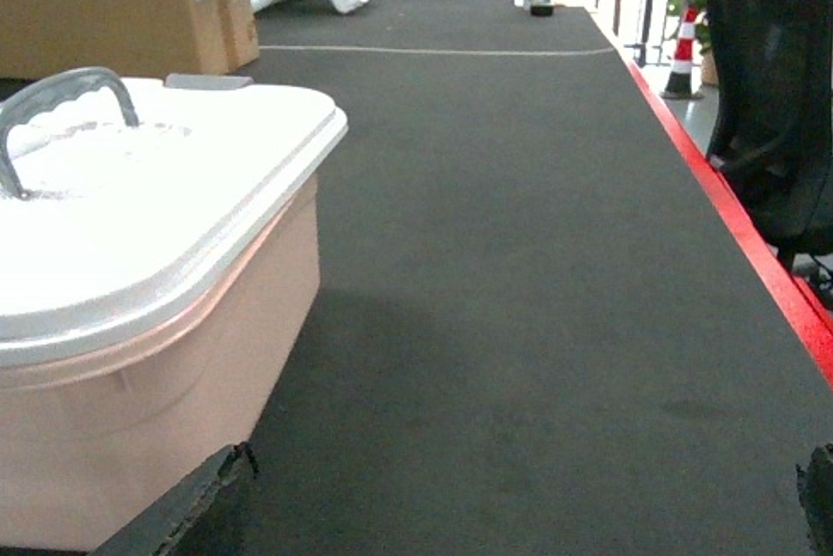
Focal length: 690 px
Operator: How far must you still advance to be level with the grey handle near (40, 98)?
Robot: About 28.0 cm.
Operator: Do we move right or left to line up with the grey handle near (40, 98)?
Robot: That's left.
